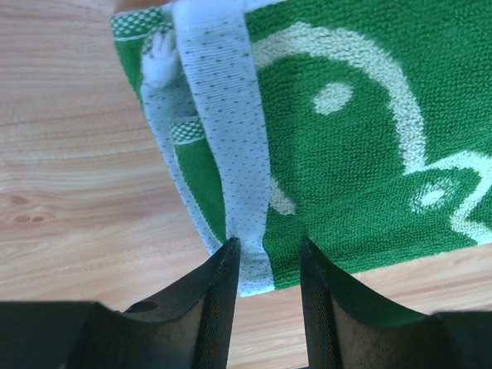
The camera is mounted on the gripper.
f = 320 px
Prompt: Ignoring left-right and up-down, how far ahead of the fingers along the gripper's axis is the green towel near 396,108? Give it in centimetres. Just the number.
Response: 0.9

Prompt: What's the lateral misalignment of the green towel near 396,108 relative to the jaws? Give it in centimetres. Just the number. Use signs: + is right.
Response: +4.1

